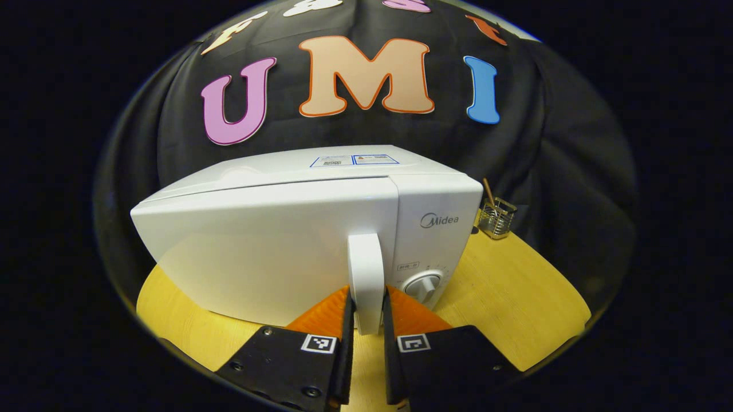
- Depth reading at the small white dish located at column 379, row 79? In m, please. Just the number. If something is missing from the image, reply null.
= null
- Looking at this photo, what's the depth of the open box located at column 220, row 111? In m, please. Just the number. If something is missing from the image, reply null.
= null
